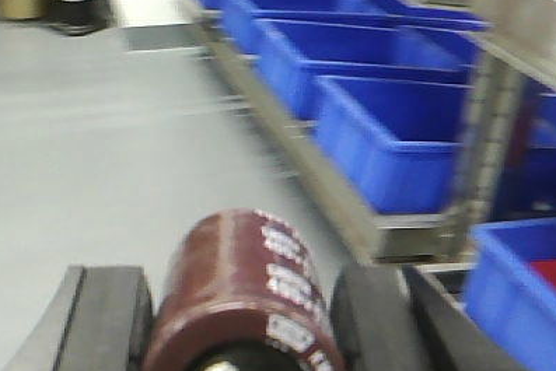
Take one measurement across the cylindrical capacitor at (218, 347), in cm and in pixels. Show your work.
True span ≈ 2.9 cm
Edges: (147, 347), (336, 347)
Span in the image = 336 − 147 = 189 px
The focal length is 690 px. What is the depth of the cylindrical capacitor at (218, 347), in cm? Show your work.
Distance = focal length × true span / span in the image = 690 × 2.9 / 189 = 10.6 cm
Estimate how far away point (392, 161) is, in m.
1.33
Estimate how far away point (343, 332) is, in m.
0.11
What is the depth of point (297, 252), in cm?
13.0
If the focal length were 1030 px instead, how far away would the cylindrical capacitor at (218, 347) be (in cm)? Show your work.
Distance = focal length × true span / span in the image = 1030 × 2.9 / 189 = 15.8 cm
